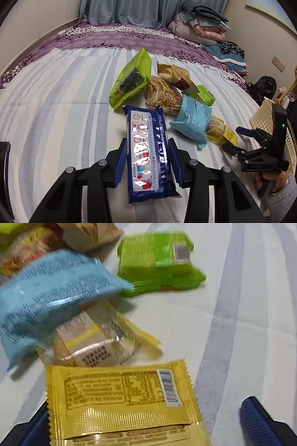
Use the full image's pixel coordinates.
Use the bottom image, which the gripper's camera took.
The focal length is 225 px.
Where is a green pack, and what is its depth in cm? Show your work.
Location: (158, 259)
Edges: (118, 267), (190, 258)
Size in pixels = √((190 − 118)² + (267 − 258)²) = 73 px
Real size ≈ 5.5 cm
Distance = focal length × real size ÷ size in pixels = 225 × 5.5 ÷ 73 = 17.0 cm
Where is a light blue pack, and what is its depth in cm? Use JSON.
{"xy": [49, 299], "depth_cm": 13.4}
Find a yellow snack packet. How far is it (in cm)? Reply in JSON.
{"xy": [121, 412], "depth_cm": 10.0}
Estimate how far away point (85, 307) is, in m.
0.14
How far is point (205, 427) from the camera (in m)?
0.11
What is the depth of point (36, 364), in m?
0.14
